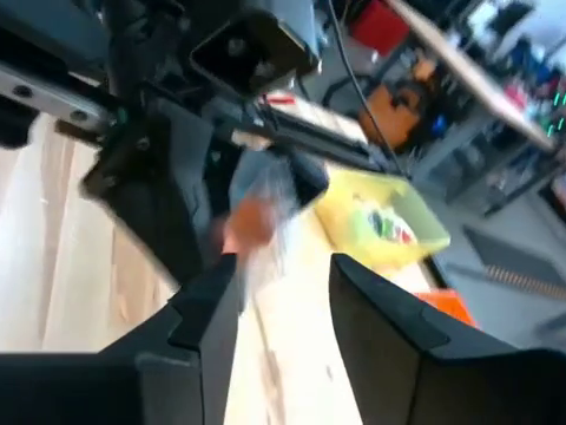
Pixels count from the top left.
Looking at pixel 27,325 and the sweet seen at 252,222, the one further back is pixel 27,325.
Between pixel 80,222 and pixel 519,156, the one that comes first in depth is pixel 80,222.
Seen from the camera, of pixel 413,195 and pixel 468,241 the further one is pixel 468,241.
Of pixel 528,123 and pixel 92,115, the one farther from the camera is pixel 528,123.
